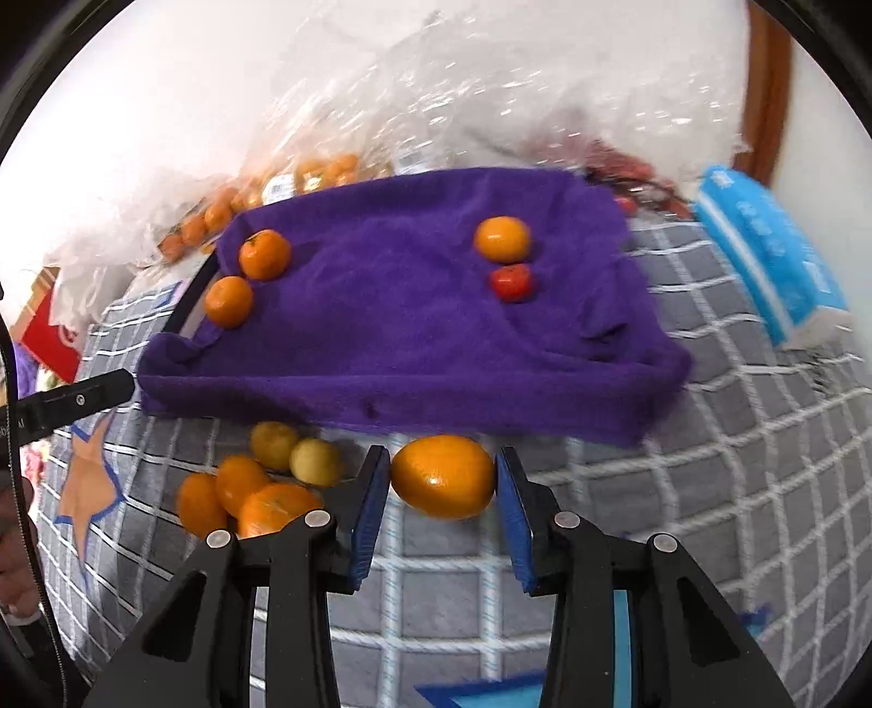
Q1. If the red cherry tomato @ <510, 281> were moved slightly rightward in the frame, would it get farther from the small orange fruit @ <228, 300> in the image?
A1. yes

Q2. Does the small orange fruit @ <228, 300> fall inside the left half of the frame?
A2. yes

